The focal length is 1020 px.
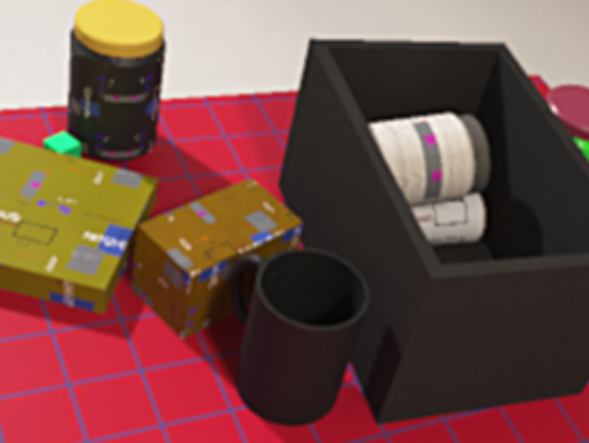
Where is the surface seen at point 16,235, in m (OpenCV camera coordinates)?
(-0.226, 0.012, 0.866)

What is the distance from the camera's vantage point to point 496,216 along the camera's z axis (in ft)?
3.22

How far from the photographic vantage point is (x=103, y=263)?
0.86m

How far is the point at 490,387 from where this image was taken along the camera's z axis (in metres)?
0.83

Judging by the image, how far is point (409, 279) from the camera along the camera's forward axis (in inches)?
29.15

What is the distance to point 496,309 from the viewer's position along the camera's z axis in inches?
29.66

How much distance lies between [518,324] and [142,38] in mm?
419

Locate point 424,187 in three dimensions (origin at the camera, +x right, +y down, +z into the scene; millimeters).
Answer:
(115, -30, 888)

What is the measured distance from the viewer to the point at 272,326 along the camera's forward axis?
0.74 metres

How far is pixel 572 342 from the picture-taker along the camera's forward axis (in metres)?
0.82

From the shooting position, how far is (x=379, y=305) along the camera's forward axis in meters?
0.80

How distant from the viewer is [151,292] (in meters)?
0.86

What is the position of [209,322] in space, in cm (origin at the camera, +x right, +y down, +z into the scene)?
(-7.0, 8.5, 86.3)
